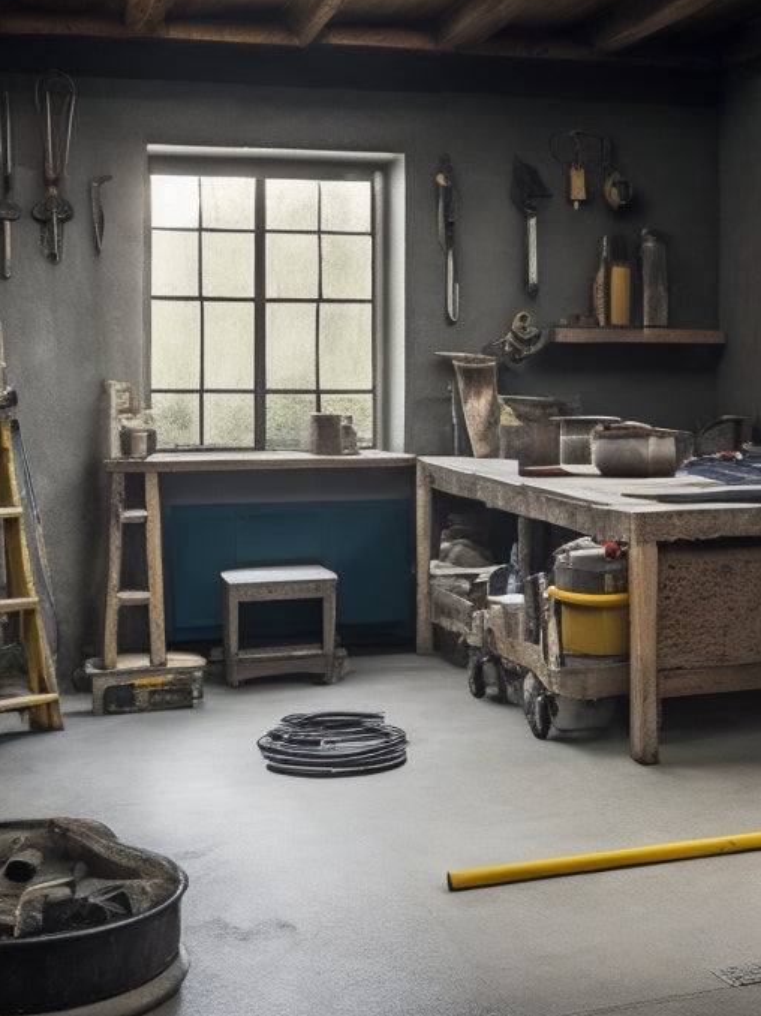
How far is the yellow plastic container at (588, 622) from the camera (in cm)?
532.4
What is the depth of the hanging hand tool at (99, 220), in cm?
700.4
